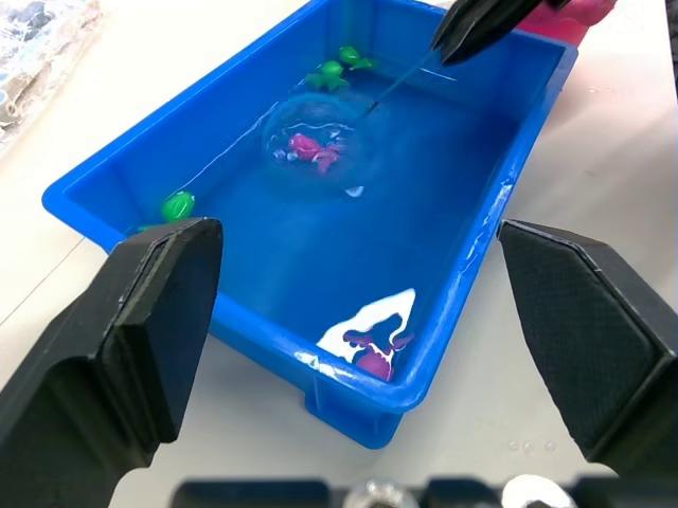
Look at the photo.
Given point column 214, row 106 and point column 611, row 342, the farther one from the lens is point column 214, row 106.
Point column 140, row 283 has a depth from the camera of 63 mm.
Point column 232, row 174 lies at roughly 275 mm from the camera.
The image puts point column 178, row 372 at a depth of 69 mm.
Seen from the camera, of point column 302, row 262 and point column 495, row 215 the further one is point column 302, row 262.
